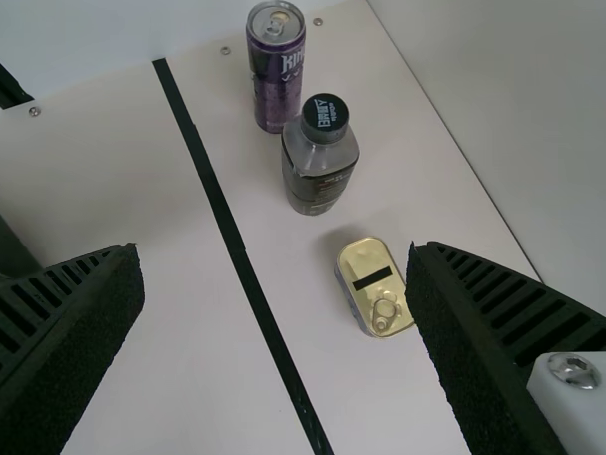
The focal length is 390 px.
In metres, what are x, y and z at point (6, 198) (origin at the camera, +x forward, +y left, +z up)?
(0.457, 0.348, 0.034)

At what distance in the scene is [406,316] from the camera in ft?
1.28

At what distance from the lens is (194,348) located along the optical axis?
0.41 meters

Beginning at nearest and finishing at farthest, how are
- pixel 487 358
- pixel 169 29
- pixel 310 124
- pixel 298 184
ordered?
pixel 487 358, pixel 310 124, pixel 298 184, pixel 169 29

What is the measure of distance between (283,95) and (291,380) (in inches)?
11.99

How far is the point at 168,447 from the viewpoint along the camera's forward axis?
0.38m

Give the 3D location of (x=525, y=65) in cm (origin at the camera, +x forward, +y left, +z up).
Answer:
(36.9, -21.1, 15.4)

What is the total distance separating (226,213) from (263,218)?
44mm

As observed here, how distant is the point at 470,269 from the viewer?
9.4 centimetres

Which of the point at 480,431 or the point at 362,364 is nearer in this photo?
the point at 480,431

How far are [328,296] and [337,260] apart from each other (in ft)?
0.17

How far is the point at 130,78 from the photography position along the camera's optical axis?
20.28 inches

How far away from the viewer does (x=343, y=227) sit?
1.526 ft

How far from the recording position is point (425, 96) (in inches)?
20.82

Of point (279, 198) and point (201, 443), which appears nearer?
point (201, 443)

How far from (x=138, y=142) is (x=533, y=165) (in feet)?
1.49

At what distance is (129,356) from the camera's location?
0.41 metres

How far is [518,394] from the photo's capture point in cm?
6.1

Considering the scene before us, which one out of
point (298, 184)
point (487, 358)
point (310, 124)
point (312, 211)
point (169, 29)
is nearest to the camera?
point (487, 358)

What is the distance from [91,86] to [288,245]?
335 mm

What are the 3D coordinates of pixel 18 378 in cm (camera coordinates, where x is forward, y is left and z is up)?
(6.3, 4.6, -2.4)

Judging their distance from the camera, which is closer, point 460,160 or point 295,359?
point 295,359

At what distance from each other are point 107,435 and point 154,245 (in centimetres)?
19.8
